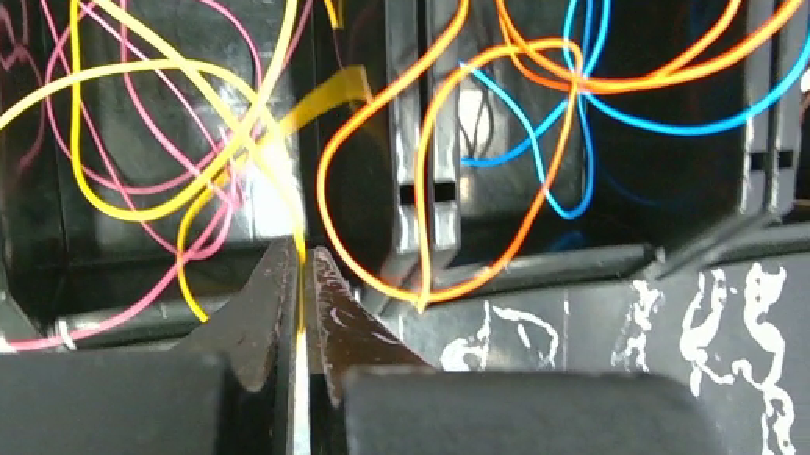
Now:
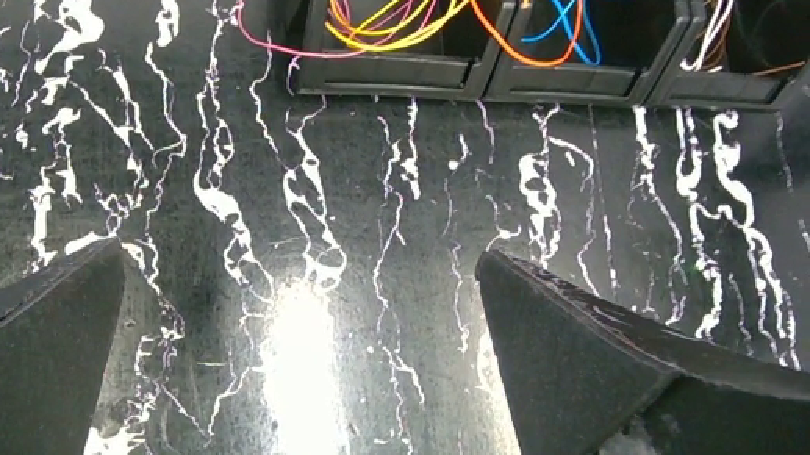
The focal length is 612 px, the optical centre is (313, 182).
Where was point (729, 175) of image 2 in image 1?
[760, 318]
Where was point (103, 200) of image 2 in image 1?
out of view
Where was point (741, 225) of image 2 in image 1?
[761, 384]
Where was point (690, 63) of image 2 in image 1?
hidden
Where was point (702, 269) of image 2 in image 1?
hidden
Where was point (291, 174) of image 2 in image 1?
hidden
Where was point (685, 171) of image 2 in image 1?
[697, 322]
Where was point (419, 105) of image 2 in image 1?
hidden
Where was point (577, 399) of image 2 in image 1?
on the gripper
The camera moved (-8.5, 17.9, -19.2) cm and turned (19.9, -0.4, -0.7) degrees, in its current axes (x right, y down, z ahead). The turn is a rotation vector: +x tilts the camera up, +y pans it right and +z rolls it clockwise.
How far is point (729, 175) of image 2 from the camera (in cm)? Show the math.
In image 1: (760, 318)
Lens distortion: small
With the camera's turn undone = (760, 318) rotated by (-19.9, 0.4, 0.7) degrees = (835, 579)
Parallax in y = 579 − 175 = 404 px
Pixels from centre = 579 − 182 = 397 px
Depth = (focal length × move down − pixels from centre × move ahead) / parallax = (612 × 17.9 − 397 × (-19.2)) / 404 = (10954.8 − (-7622.4)) / 404 = 18577.2 / 404 = 46.0 cm
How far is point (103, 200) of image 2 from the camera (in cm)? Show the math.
In image 1: out of view, so can't triangulate
Depth ≈ 35.4 cm
